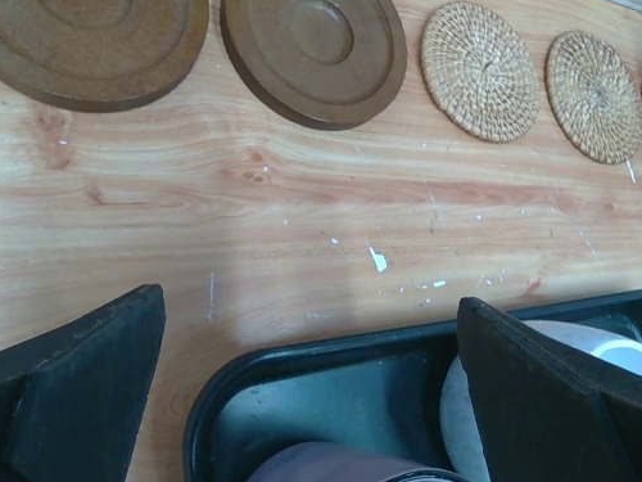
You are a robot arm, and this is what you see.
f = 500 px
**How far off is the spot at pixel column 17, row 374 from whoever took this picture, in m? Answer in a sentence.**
In this image, the depth of the spot at pixel column 17, row 374 is roughly 0.08 m.

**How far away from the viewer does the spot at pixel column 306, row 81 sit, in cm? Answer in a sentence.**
The spot at pixel column 306, row 81 has a depth from the camera of 26 cm.

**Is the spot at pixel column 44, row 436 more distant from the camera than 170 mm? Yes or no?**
no

